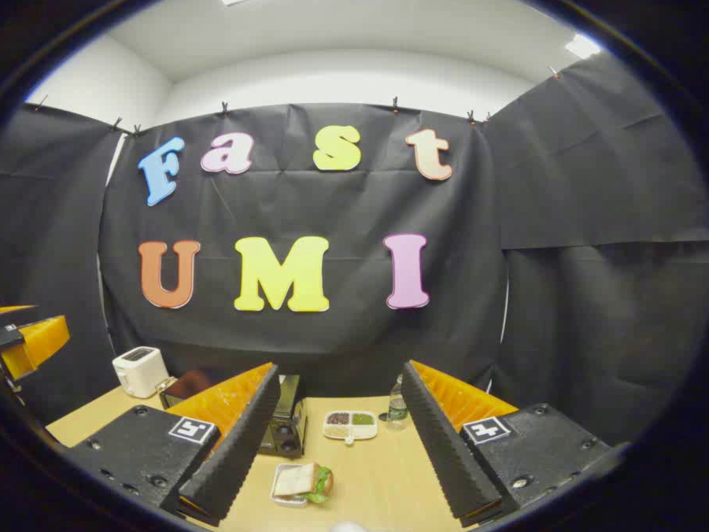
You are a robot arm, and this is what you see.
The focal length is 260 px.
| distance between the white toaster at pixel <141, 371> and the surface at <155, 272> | 0.443m |
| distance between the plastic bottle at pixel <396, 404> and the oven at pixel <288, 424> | 0.305m |
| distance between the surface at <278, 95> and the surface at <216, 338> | 1.264m |
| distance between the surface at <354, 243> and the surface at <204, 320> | 0.658m |
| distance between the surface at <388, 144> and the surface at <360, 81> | 0.506m |
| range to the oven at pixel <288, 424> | 0.425m |
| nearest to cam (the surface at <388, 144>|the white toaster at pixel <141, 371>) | the white toaster at pixel <141, 371> |
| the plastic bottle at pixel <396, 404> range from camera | 0.591m |
